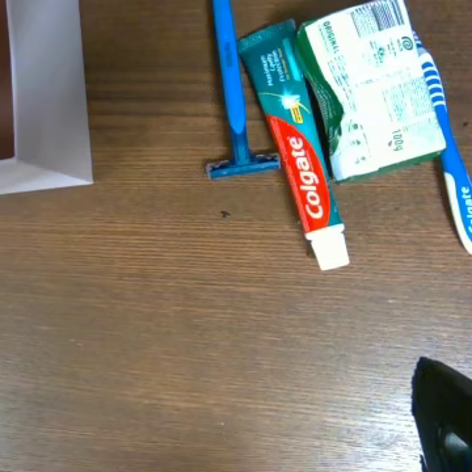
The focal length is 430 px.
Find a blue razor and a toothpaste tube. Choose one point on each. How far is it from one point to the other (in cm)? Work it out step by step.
Blue razor: at (248, 163), depth ≈ 24.8 cm
Toothpaste tube: at (265, 47), depth ≈ 24.8 cm
Offset in the image plane ≈ 6.9 cm
Depth offset = 24.8 - 24.8 = 0.0 cm
Straight-line distance = sqrt(offset in the image plane^2 + depth offset^2) = sqrt(6.9^2 + 0.0^2) = 6.9 cm
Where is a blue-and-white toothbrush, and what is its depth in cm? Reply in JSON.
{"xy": [466, 210], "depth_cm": 23.0}
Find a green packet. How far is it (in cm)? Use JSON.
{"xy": [355, 45], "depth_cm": 21.7}
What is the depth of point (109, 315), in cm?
27.3
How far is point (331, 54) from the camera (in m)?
0.219
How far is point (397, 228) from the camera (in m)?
0.245
